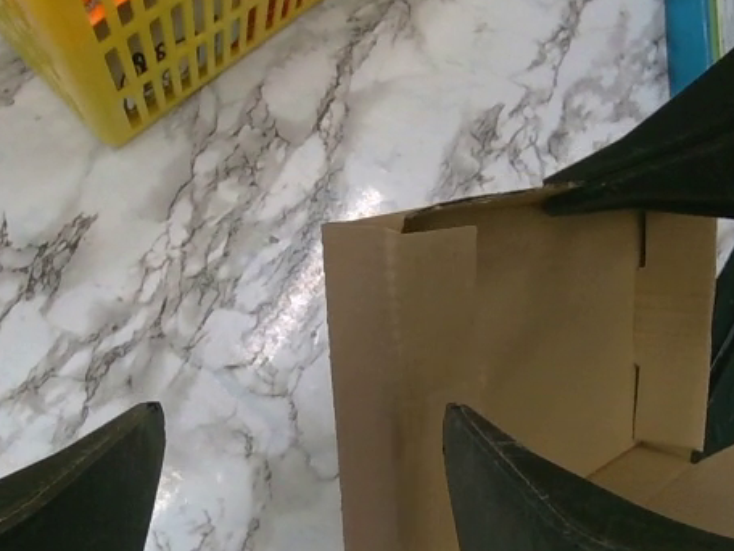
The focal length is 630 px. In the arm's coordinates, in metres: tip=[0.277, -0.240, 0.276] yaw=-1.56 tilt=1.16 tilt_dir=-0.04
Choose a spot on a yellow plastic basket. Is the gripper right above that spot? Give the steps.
Yellow plastic basket: at (124, 24)
Spot straight below the gripper: (267, 480)
Gap right in the image ≈ -0.082 m
Gap up in the image ≈ 0.215 m
Image right, in the arm's axes = (cos(yaw), sin(yaw)) = (cos(-1.56), sin(-1.56)) = (0.011, -1.000)
Image up, in the arm's axes = (-sin(yaw), cos(yaw)) = (1.000, 0.011)
Move = gap right × image right + gap up × image up = -0.082 × (0.011, -1.000) + 0.215 × (1.000, 0.011) = (0.214, 0.084) m
New position = tip + move = (0.277, -0.240) + (0.214, 0.084) = (0.491, -0.156) m
Distance to move = √(0.214² + 0.084²) = 0.230 m
Lined up (within 0.02 m)? 0.230 ≥ 0.02, so no
